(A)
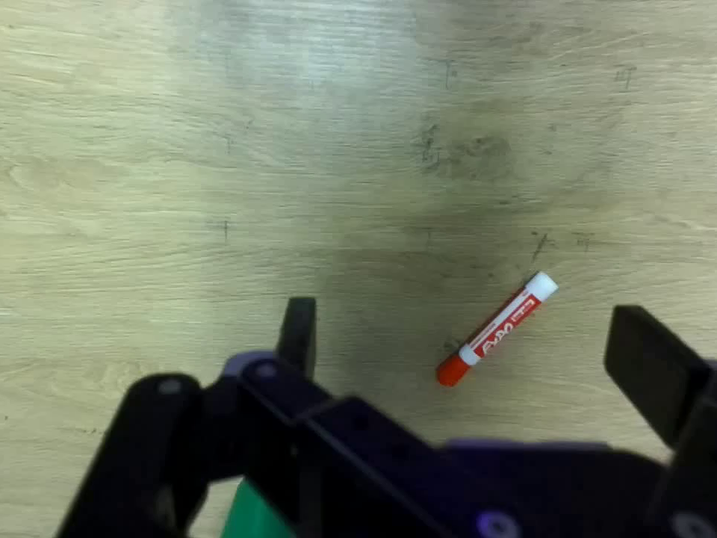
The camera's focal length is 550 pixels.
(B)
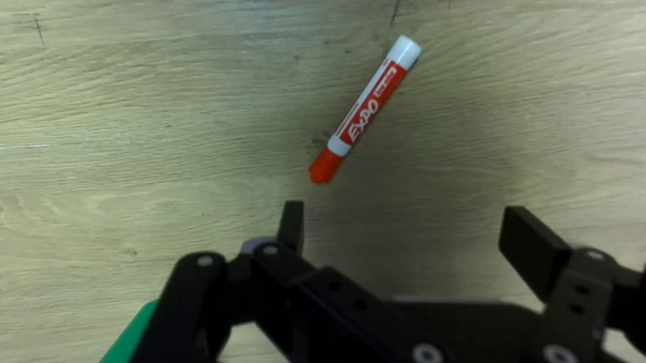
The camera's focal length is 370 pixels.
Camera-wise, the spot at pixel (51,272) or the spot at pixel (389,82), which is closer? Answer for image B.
The spot at pixel (389,82).

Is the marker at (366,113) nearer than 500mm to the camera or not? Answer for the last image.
Yes.

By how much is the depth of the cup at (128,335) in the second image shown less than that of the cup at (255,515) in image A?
153mm.

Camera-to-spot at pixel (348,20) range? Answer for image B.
Approx. 251mm.

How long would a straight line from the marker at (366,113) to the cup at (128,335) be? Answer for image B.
Approx. 248mm.

